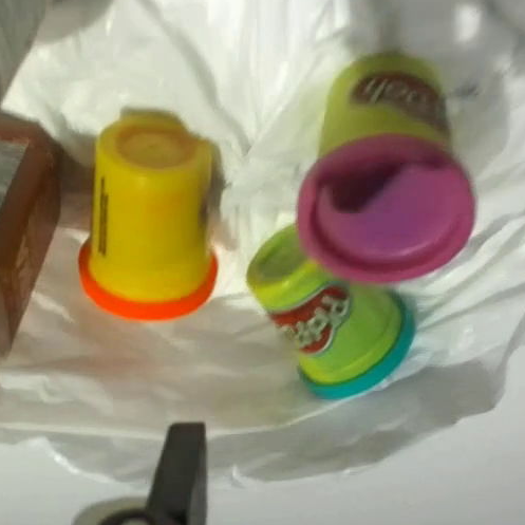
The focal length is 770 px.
What is the length of the yellow cup seen at (x=145, y=262) at its widest or tallest, whichever is longer? -> 7.1 cm
How much is the width of the yellow cup seen at (x=145, y=262)? -> 3.8 cm
Give me the range from the camera to the yellow cup seen at (x=145, y=262). -> 26.3 cm
